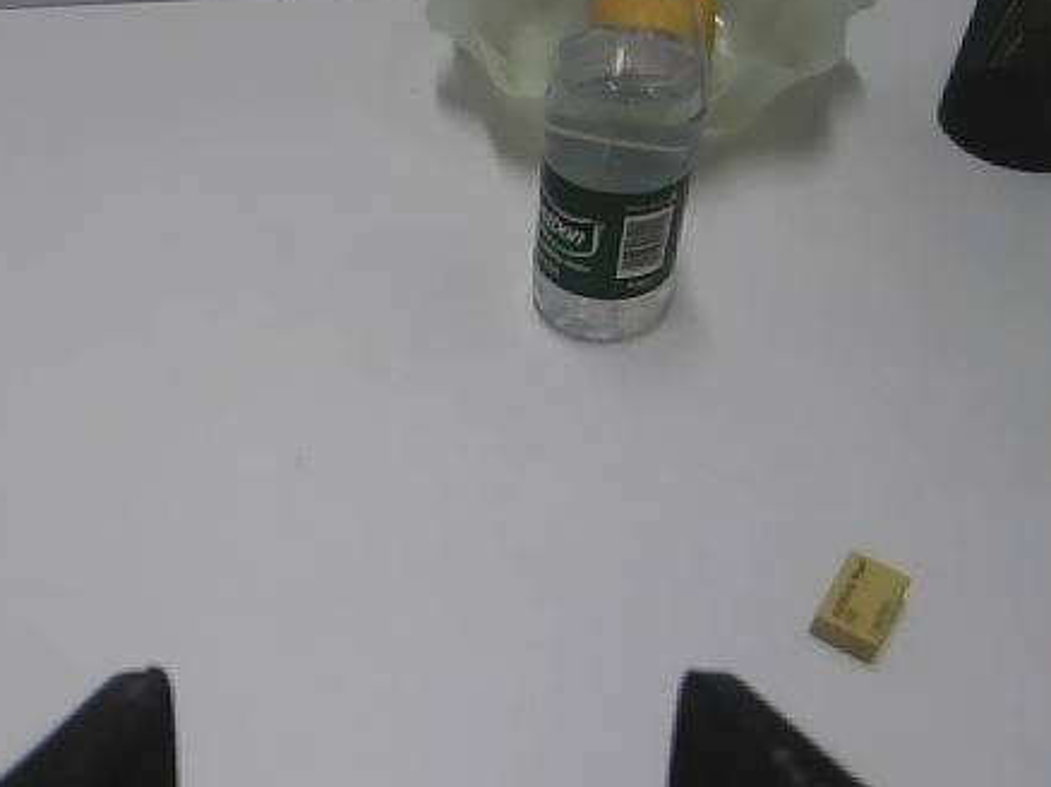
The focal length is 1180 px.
Prompt: Guess how far the loose eraser is from the lens.
(a) 392 millimetres (b) 576 millimetres
Response: (a)

Prompt: how long the loose eraser is?
(a) 71 millimetres (b) 34 millimetres
Response: (b)

Prompt: How far is the bottle at pixel (x=613, y=205) located from the loose eraser at pixel (x=860, y=603)?
(a) 41 millimetres (b) 166 millimetres (c) 104 millimetres (d) 65 millimetres
Response: (b)

